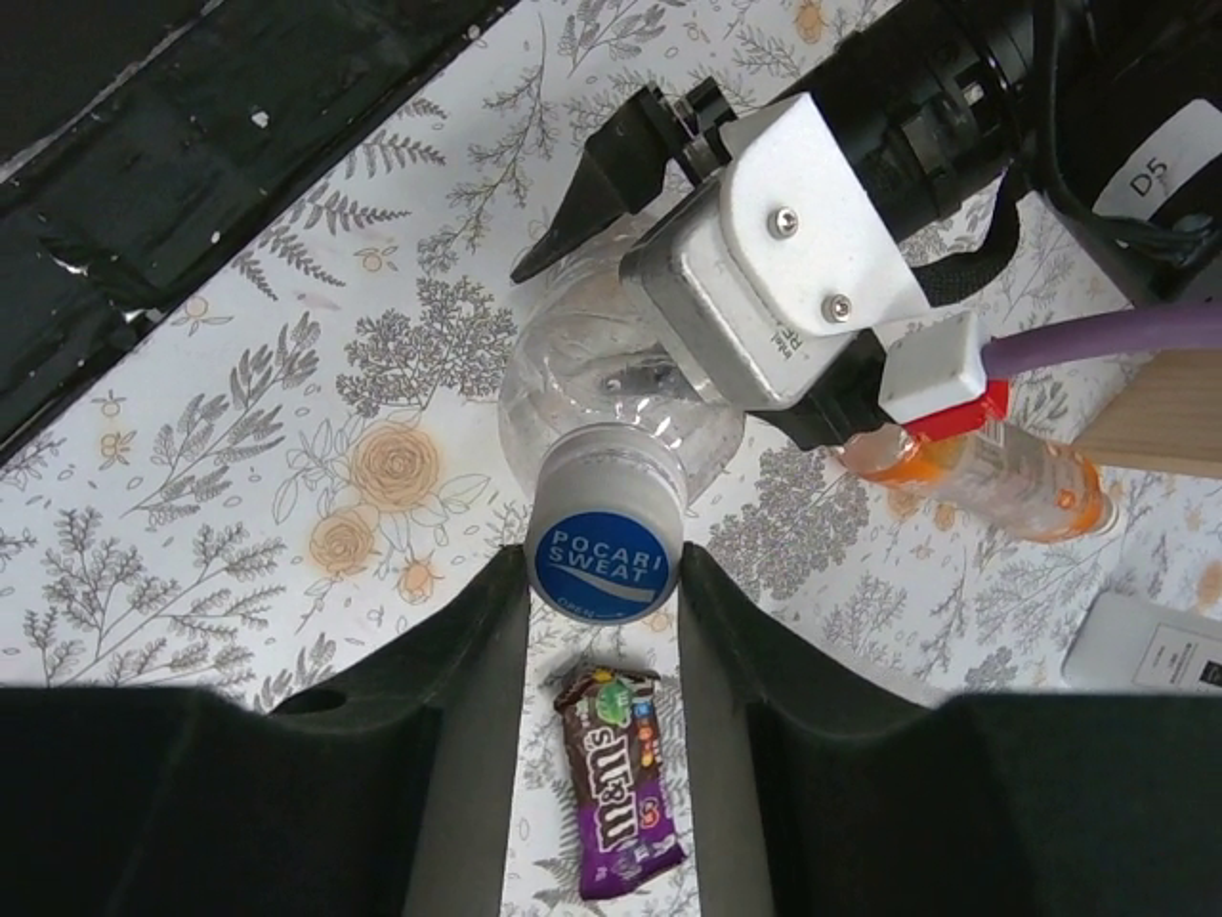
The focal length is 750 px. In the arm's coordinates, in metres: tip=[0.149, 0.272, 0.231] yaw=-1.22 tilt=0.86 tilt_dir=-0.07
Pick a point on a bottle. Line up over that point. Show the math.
Bottle: at (613, 444)
Spot straight below the gripper: (604, 563)
Error right in the picture ≈ 0.002 m
Error up in the picture ≈ 0.024 m
Picture right, in the arm's axes = (cos(yaw), sin(yaw)) = (cos(-1.22), sin(-1.22)) = (0.344, -0.939)
Picture up, in the arm's axes = (-sin(yaw), cos(yaw)) = (0.939, 0.344)
Move = error right × picture right + error up × picture up = 0.002 × (0.344, -0.939) + 0.024 × (0.939, 0.344) = (0.023, 0.006) m
Target = tip + move = (0.149, 0.272) + (0.023, 0.006) = (0.172, 0.278) m
Length of the move = √(0.023² + 0.006²) = 0.024 m
Lined up before moving (within 0.02 m)? 0.024 ≥ 0.02, so no
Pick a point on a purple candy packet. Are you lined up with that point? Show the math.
Purple candy packet: at (613, 744)
Spot straight below the gripper: (604, 563)
Error right in the picture ≈ 0.095 m
Error up in the picture ≈ -0.148 m
Picture right, in the arm's axes = (cos(yaw), sin(yaw)) = (cos(-1.22), sin(-1.22)) = (0.344, -0.939)
Picture up, in the arm's axes = (-sin(yaw), cos(yaw)) = (0.939, 0.344)
Move = error right × picture right + error up × picture up = 0.095 × (0.344, -0.939) + (-0.148) × (0.939, 0.344) = (-0.106, -0.140) m
Target = tip + move = (0.149, 0.272) + (-0.106, -0.140) = (0.043, 0.132) m
Length of the move = √((-0.106)² + (-0.140)²) = 0.176 m
Lined up (within 0.02 m)? 0.176 ≥ 0.02, so no
